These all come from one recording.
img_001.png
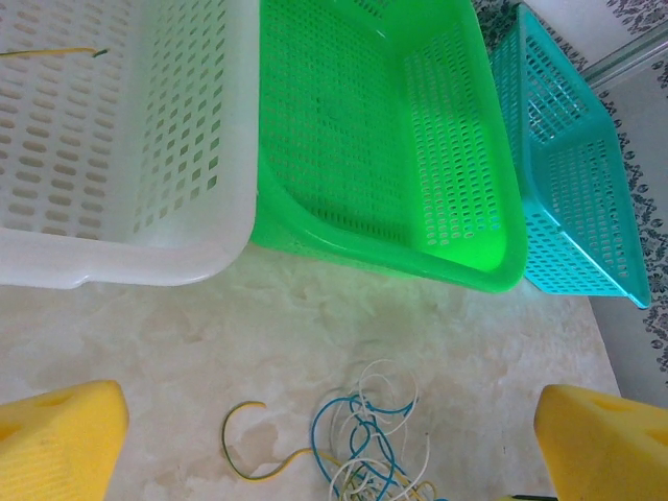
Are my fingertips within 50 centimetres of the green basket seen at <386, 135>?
Yep
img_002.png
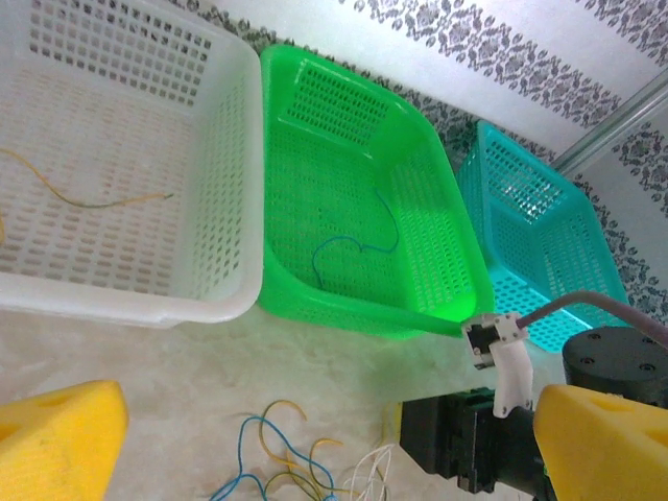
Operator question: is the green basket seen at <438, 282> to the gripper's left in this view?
Nope
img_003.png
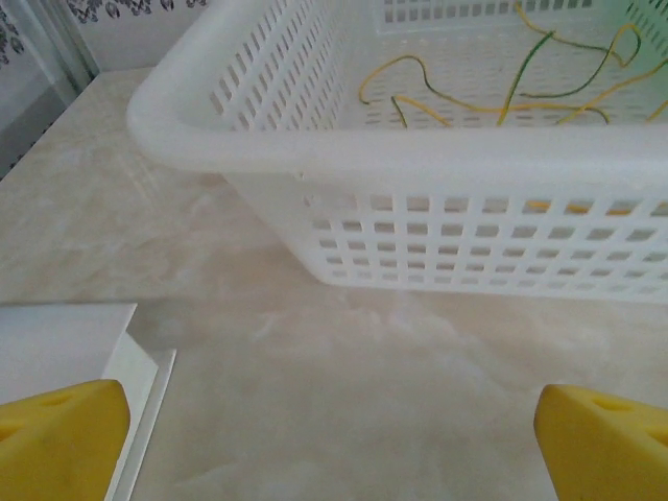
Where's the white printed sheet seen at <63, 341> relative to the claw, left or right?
Left
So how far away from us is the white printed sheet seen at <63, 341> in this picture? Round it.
15 centimetres
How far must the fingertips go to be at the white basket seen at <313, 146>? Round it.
6 centimetres
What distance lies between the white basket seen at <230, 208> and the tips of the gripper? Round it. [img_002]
27 centimetres
